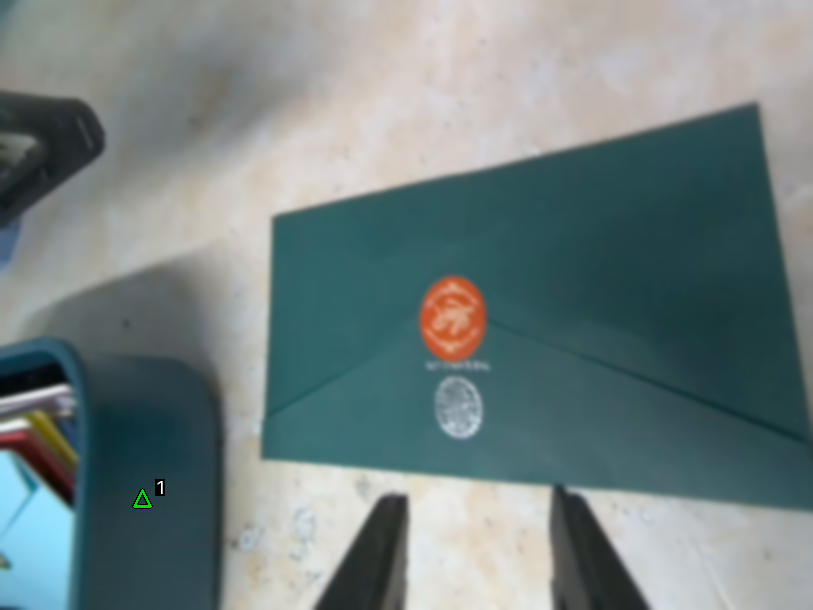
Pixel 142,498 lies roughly 17.3 centimetres from the fingertips.
